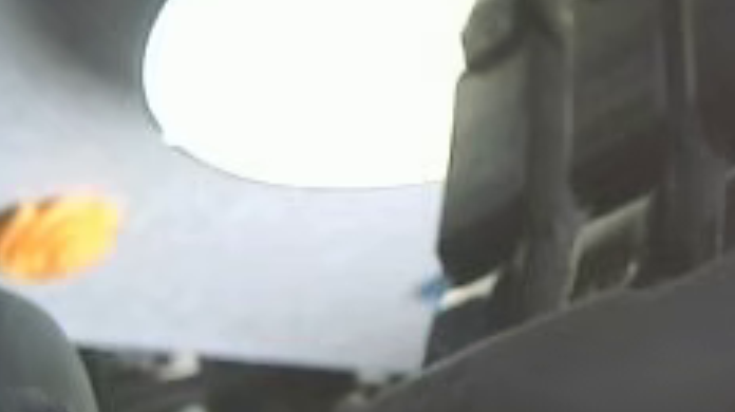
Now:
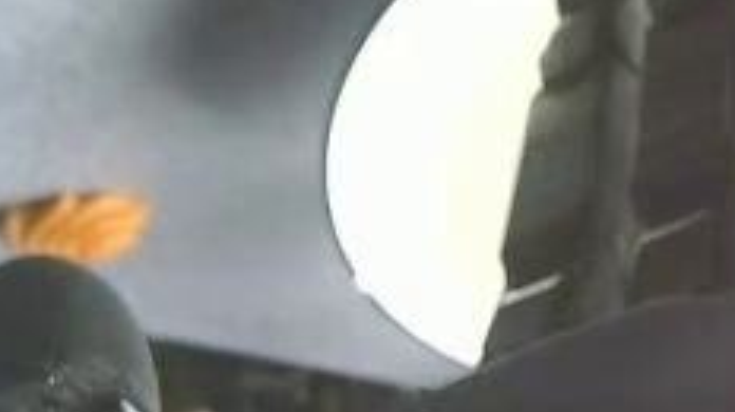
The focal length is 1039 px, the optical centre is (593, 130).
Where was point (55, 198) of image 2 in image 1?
[13, 209]
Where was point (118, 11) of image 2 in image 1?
out of view
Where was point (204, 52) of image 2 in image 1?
[91, 24]
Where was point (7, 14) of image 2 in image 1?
out of view
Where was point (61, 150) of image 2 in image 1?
out of view
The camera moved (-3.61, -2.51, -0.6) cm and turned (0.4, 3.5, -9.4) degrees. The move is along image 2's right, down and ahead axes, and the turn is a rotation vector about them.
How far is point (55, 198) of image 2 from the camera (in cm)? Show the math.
In image 1: (13, 209)
Lens distortion: small
Without the rotation = (13, 209) rotated by (-0.4, -3.5, 9.4) degrees = (-79, 115)
Disparity in x = -79 - 55 = -134 px
Pixels from centre = -79 - 593 = -672 px
Depth = (focal length * move right - pixels from centre * move ahead) / disparity = (1039 * (-3.61) - (-672) * (-0.6)) / (-134) = (-3750.79 - 403.2) / (-134) = -4153.99 / (-134) = 31.0 cm
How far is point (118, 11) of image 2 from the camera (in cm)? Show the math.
In image 1: out of view, so can't triangulate
Estimated depth ~ 21.7 cm
